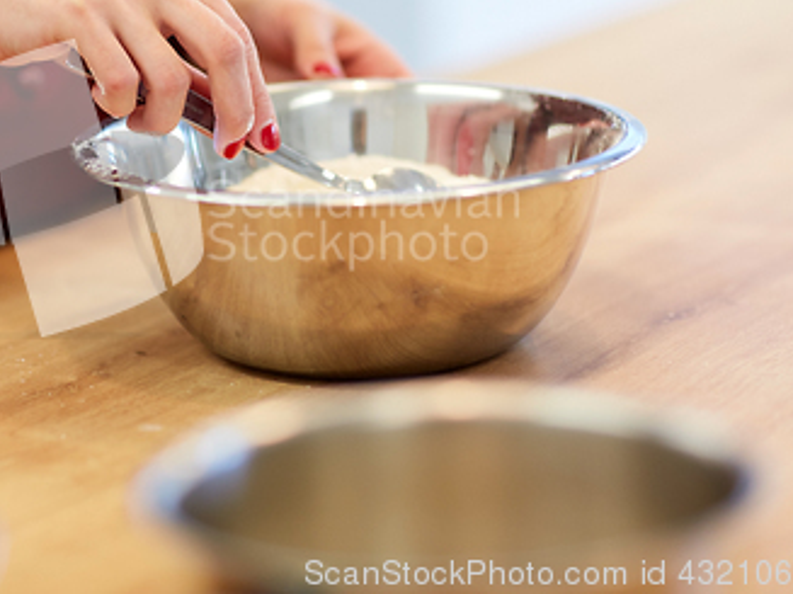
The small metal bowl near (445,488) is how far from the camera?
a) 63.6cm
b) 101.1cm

a)

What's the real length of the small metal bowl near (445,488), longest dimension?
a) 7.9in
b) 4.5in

a)

